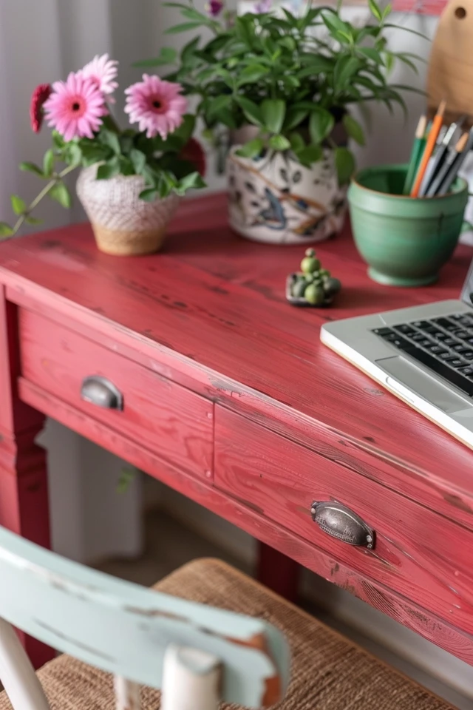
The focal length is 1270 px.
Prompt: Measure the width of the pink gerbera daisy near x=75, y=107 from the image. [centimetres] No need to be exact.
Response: 8 centimetres

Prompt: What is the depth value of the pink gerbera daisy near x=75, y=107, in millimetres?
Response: 1491 millimetres

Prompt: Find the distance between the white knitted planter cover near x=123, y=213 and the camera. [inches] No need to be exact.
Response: 60 inches

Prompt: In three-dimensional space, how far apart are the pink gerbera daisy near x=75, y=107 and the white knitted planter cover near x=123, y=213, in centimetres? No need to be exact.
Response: 14 centimetres

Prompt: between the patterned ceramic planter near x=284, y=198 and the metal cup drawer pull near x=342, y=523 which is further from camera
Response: The patterned ceramic planter

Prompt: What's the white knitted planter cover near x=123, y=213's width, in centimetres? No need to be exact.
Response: 12 centimetres

